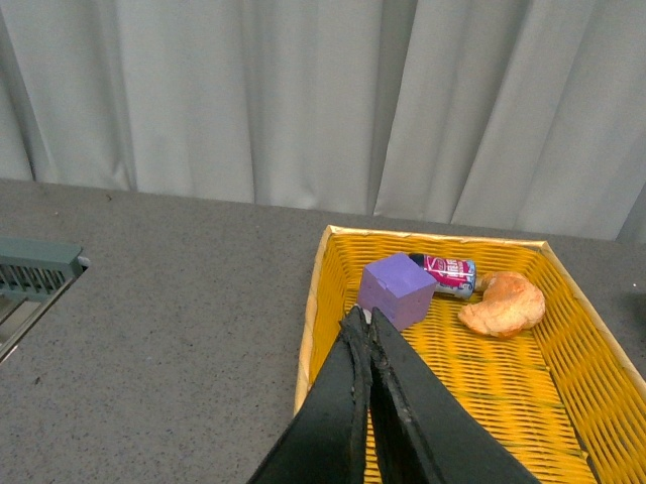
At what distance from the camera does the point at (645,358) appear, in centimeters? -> About 45.0cm from the camera.
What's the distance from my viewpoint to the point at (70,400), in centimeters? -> Roughly 37.0cm from the viewpoint.
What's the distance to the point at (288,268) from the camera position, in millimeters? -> That's 542mm.
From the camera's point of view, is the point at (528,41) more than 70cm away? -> No.
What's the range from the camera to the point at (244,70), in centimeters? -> Maybe 55.5cm.
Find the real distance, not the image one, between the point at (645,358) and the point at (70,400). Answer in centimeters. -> Just about 60.4cm.
